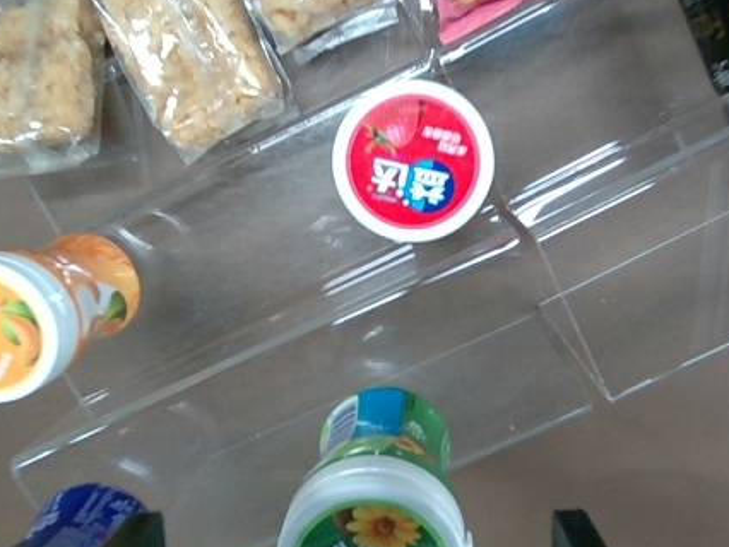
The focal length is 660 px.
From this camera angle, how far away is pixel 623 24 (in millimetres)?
365

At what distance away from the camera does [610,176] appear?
14.78 inches

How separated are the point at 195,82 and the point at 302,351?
5.83 inches

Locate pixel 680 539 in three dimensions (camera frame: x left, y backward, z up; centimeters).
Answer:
(-21.0, -41.9, -17.7)

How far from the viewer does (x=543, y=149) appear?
0.381 meters

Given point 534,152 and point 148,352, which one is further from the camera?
point 148,352

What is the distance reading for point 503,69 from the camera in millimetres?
375

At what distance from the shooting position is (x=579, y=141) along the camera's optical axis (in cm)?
37.8

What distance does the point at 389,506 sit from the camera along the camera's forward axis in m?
0.180

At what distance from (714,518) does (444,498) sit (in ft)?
1.062

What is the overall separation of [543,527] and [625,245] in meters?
0.194

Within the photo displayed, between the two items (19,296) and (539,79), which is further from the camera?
(539,79)

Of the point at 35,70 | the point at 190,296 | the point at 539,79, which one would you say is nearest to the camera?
the point at 35,70

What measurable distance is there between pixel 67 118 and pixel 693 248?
35.4 cm

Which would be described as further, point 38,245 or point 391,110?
point 38,245

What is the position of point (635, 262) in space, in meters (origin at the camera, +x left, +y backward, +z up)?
(-0.163, -0.387, 0.007)

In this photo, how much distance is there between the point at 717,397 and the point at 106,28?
0.415 m

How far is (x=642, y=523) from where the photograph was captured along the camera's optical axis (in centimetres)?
41.9

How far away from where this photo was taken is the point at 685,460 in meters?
0.409

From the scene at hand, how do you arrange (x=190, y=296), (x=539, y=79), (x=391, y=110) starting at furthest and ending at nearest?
1. (x=190, y=296)
2. (x=539, y=79)
3. (x=391, y=110)

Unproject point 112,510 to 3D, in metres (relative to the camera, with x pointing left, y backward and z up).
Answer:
(0.099, -0.264, -0.094)

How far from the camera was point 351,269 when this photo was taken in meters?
0.401

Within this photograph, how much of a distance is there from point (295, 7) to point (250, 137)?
0.084 meters
